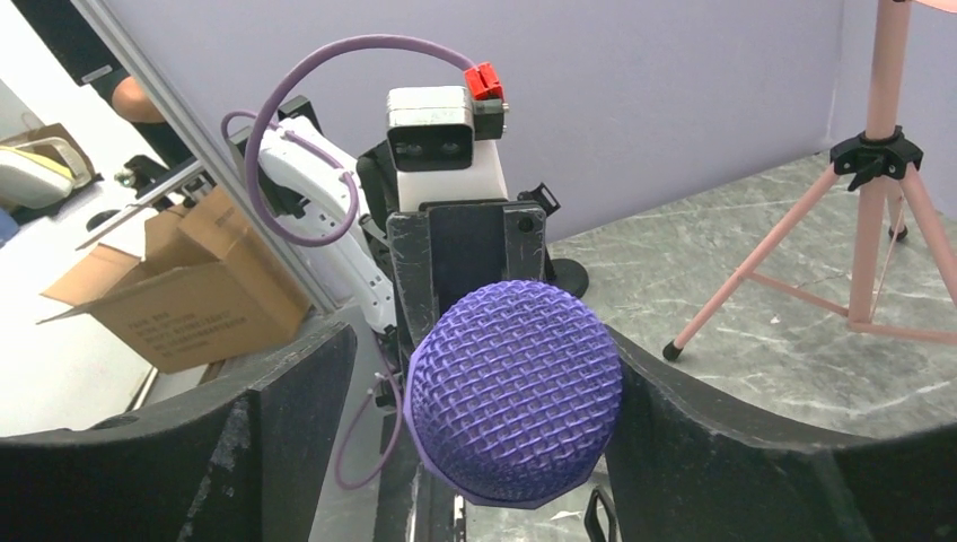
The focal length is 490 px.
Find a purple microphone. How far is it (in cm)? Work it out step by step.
Position in the image: (512, 386)
Edge pixels: (448, 483), (584, 306)
Size in pixels = sqrt((584 - 448)^2 + (483 - 306)^2) = 223 px
Real size: about 4.8 cm
Distance = focal length * real size / size in pixels = 490 * 4.8 / 223 = 10.5 cm
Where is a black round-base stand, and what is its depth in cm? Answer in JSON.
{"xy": [572, 276], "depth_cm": 81.6}
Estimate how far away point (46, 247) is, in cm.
231.1
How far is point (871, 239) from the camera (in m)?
0.466
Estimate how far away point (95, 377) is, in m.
2.271
